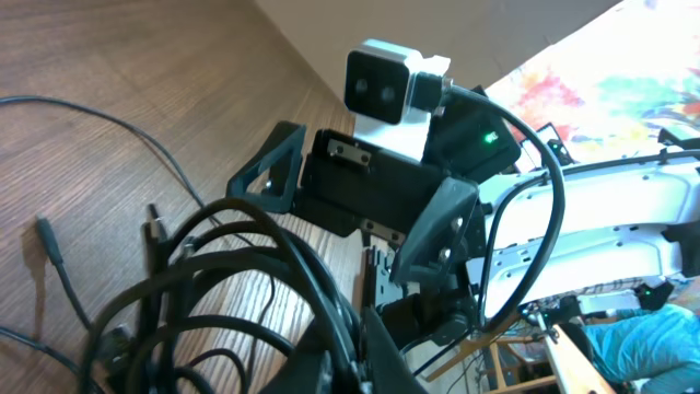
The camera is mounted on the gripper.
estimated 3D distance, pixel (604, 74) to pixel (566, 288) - 2322 millimetres
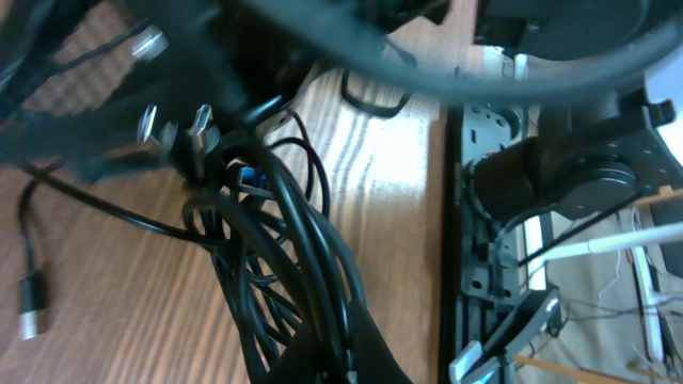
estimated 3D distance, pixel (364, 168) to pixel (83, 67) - 213 millimetres
